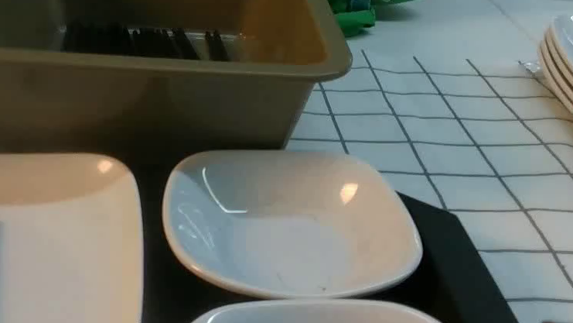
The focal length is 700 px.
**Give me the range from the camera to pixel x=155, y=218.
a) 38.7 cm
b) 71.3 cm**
a

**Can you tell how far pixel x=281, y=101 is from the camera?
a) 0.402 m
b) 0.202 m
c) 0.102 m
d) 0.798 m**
a

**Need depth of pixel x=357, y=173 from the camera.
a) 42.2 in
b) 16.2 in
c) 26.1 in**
b

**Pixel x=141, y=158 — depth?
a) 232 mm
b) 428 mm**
b

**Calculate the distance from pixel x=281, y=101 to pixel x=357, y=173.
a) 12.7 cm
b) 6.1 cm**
b

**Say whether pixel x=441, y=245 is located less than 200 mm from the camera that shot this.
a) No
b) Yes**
a

